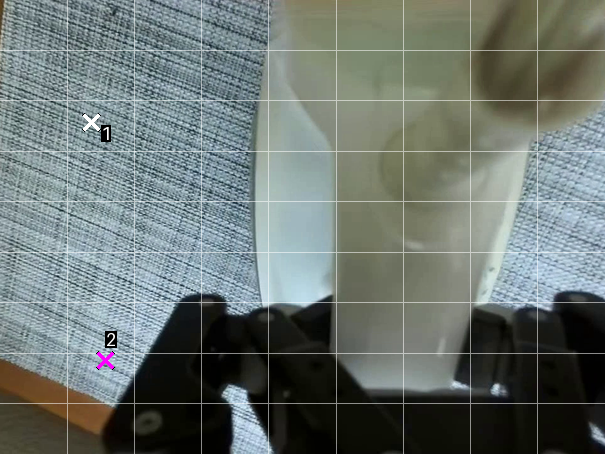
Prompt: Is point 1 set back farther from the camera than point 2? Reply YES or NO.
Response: NO

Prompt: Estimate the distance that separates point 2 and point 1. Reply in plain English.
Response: 16.1 cm

